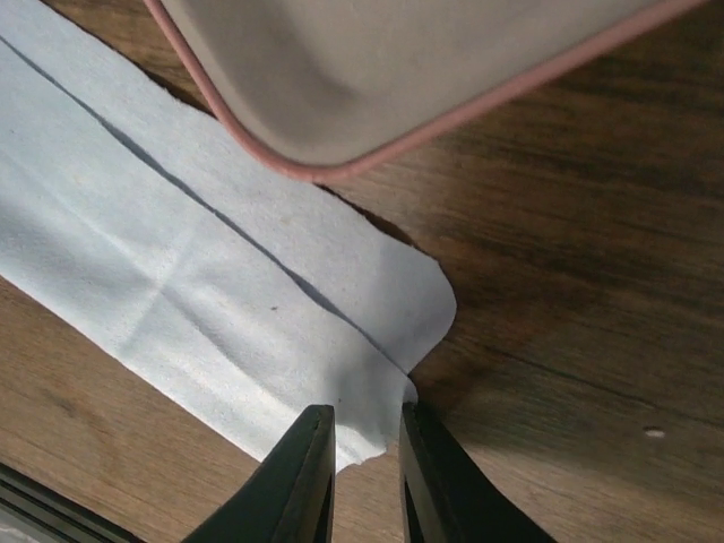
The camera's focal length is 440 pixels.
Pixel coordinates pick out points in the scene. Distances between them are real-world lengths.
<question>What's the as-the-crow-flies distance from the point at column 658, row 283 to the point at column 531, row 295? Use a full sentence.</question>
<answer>The point at column 531, row 295 lies at a distance from the point at column 658, row 283 of about 0.018 meters.</answer>
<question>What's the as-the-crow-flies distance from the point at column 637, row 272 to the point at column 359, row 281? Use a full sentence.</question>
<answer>The point at column 359, row 281 lies at a distance from the point at column 637, row 272 of about 0.045 meters.</answer>
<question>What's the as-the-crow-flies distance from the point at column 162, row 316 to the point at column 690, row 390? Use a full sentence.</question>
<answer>The point at column 690, row 390 lies at a distance from the point at column 162, row 316 of about 0.110 meters.</answer>
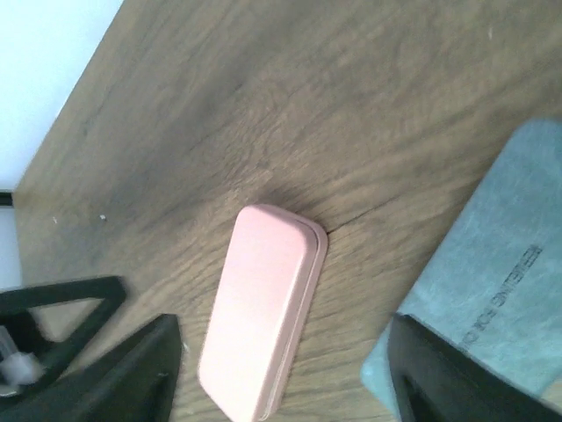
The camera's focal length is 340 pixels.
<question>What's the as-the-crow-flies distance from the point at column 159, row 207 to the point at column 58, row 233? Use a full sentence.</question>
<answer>The point at column 58, row 233 lies at a distance from the point at column 159, row 207 of about 0.313 meters.</answer>
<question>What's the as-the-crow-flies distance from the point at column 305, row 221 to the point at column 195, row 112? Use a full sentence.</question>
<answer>The point at column 195, row 112 lies at a distance from the point at column 305, row 221 of about 0.181 meters.</answer>
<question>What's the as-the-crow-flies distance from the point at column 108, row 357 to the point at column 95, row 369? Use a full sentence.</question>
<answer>The point at column 95, row 369 lies at a distance from the point at column 108, row 357 of about 0.005 meters.</answer>
